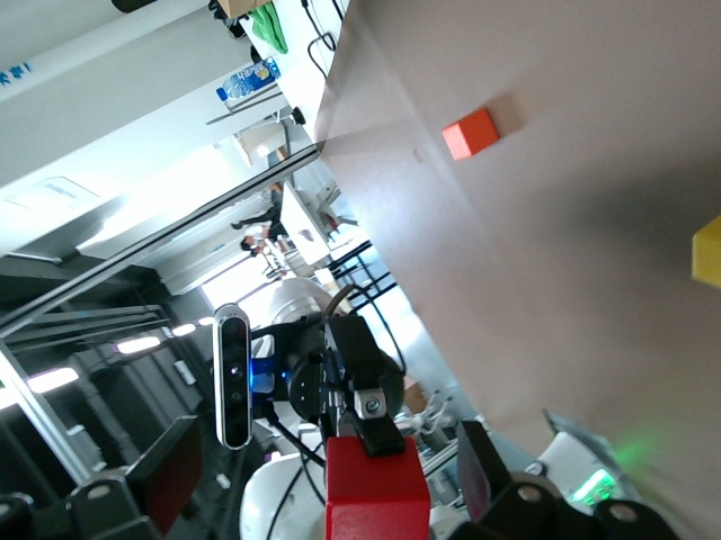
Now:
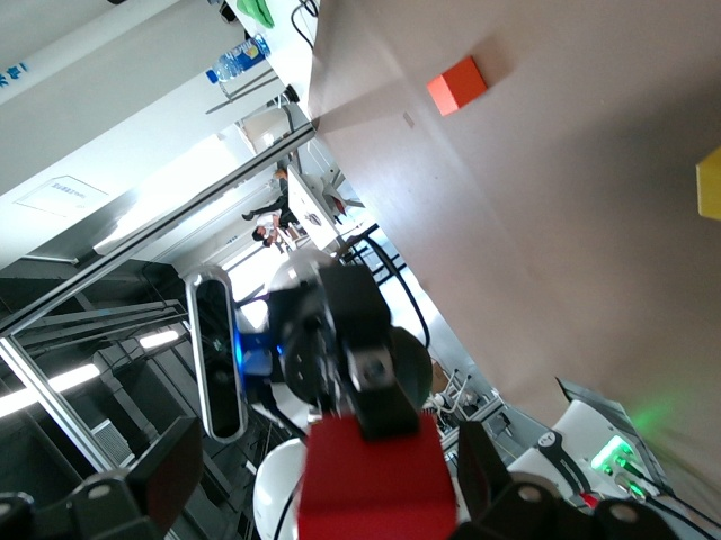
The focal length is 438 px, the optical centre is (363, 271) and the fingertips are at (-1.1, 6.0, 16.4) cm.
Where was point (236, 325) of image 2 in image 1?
[251, 355]
